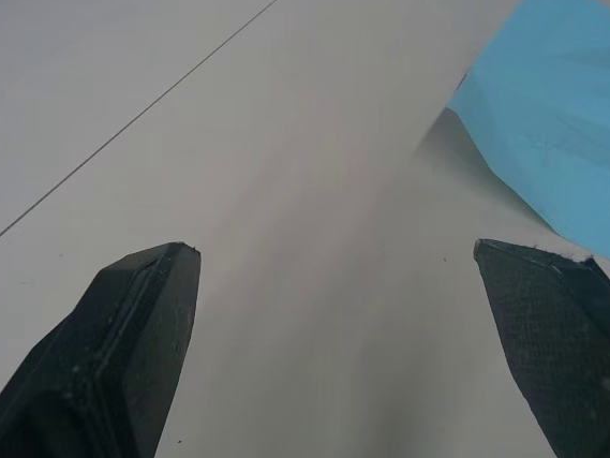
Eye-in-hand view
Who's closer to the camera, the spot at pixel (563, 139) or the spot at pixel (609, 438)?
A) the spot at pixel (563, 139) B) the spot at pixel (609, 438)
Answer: B
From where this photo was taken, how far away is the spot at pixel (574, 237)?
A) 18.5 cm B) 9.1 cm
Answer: A
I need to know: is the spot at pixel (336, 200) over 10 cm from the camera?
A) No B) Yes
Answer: B
